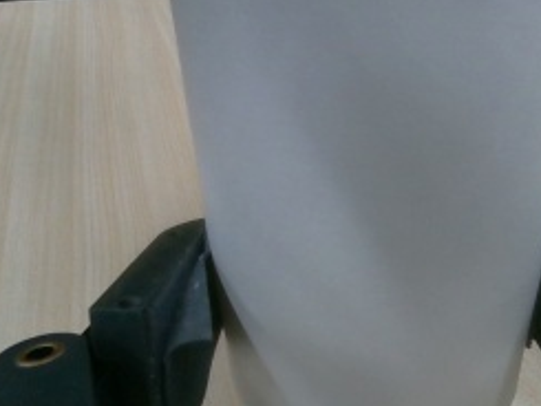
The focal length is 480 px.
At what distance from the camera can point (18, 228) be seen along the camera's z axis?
20.6 centimetres

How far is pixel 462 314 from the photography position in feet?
0.206

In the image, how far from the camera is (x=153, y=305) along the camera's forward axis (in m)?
0.063

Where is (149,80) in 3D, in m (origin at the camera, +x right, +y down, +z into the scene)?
(-0.069, -0.071, 0.291)

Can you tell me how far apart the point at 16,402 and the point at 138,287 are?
0.064 ft

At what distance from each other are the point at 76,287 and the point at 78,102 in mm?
133

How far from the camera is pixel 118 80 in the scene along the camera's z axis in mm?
293

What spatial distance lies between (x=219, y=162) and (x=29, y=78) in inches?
10.88

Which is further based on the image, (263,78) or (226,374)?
(226,374)

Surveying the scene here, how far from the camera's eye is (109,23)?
35.2cm

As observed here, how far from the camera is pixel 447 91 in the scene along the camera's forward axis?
4.8 centimetres

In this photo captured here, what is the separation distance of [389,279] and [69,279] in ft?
0.506

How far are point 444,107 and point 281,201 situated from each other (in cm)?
2.2

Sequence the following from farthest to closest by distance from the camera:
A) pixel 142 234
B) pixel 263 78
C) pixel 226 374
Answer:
pixel 142 234 > pixel 226 374 > pixel 263 78

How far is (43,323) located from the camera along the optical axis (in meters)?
0.171

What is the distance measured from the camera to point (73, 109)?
0.892ft

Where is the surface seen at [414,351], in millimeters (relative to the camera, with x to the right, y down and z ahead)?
(20, 21, 65)

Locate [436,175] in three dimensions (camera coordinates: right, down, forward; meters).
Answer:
(0.019, -0.003, 0.052)

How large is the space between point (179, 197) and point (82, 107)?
0.098m

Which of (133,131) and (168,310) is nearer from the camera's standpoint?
(168,310)

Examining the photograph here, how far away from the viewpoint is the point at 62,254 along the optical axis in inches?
7.62

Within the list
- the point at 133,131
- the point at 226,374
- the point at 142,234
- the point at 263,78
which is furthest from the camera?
the point at 133,131

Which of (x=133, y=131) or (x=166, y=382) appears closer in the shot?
(x=166, y=382)
